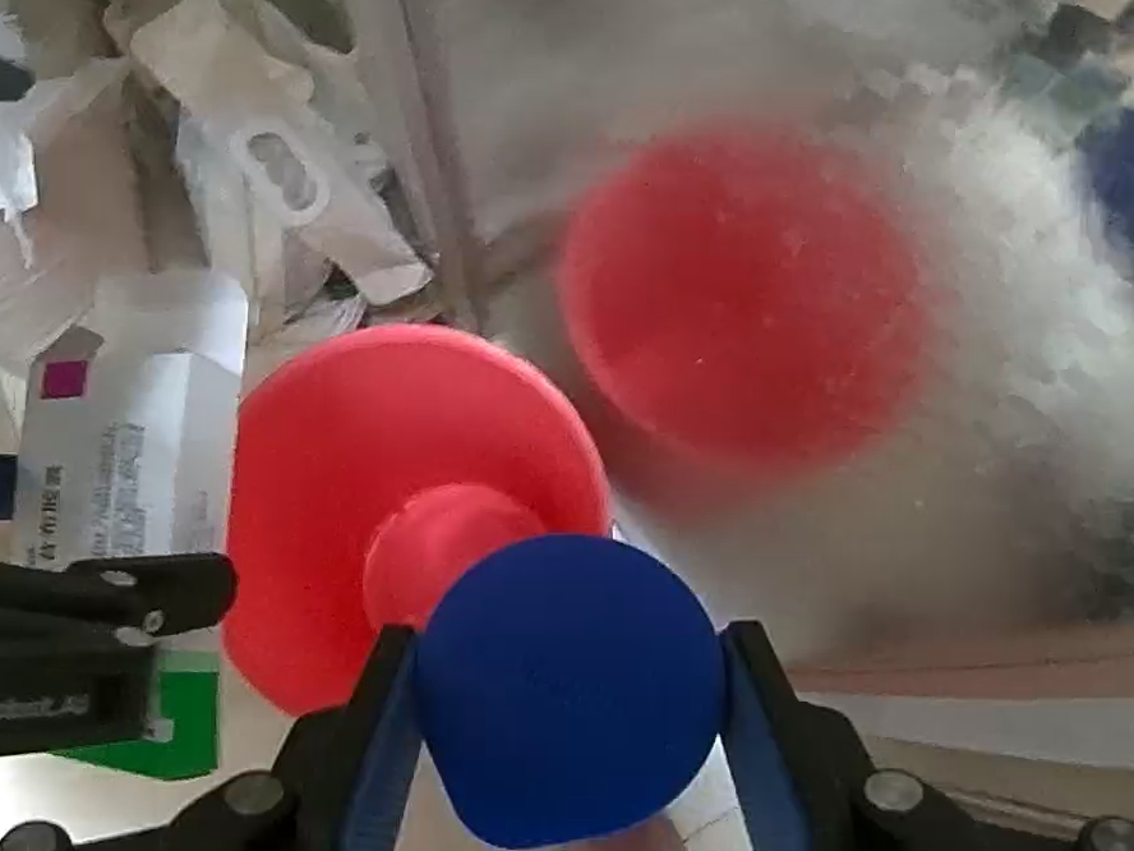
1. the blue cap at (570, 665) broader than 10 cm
no
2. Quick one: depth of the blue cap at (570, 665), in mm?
104 mm
